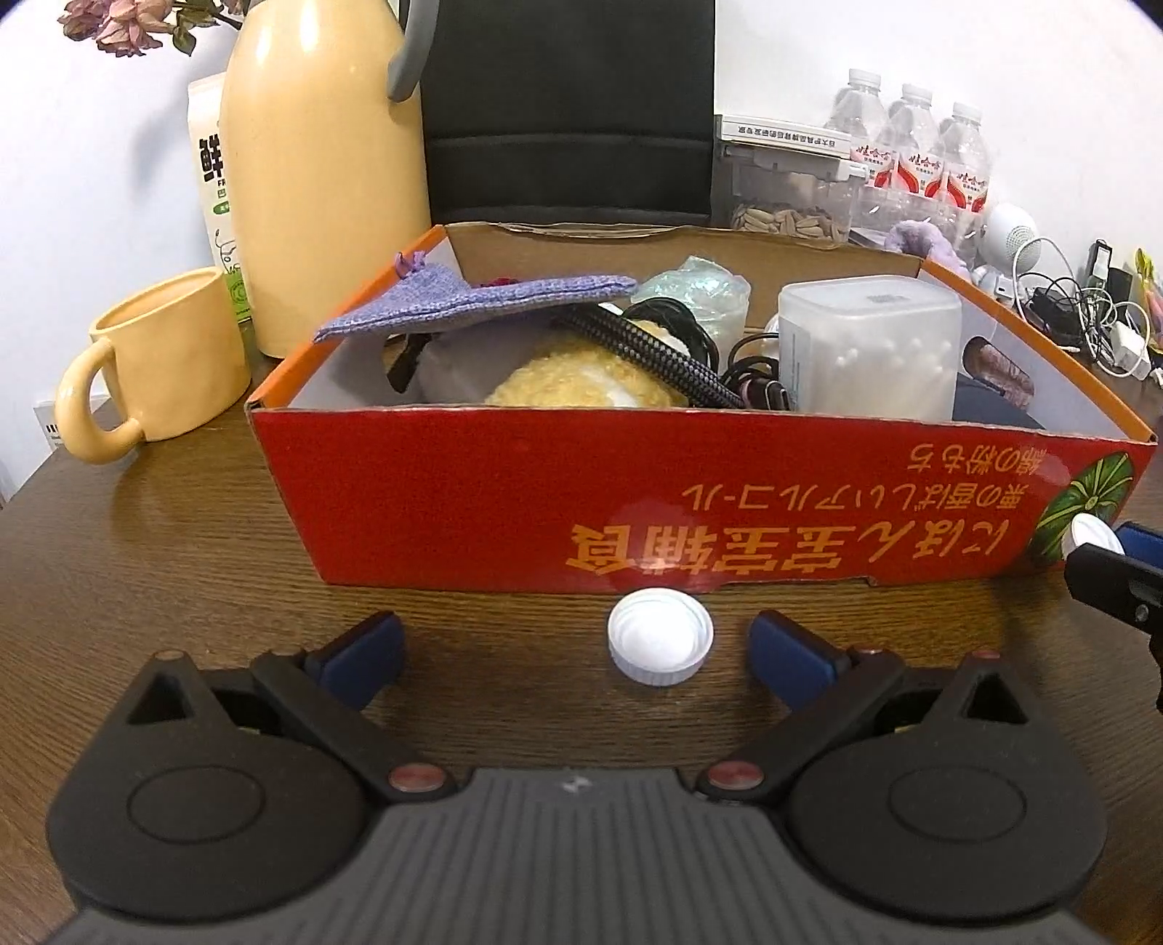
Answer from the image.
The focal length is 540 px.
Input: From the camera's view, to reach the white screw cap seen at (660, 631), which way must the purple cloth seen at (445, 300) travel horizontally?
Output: right
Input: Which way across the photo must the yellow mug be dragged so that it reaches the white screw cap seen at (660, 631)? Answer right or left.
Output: right
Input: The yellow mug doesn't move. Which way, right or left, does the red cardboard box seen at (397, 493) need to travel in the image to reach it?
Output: left
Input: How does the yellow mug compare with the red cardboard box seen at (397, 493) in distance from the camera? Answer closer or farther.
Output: farther
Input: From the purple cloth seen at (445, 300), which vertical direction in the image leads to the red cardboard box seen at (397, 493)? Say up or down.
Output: down
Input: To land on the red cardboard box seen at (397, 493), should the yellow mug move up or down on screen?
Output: down
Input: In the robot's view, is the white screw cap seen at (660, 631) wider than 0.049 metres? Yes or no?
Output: No.
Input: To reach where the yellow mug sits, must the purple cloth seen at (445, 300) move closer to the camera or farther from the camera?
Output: farther
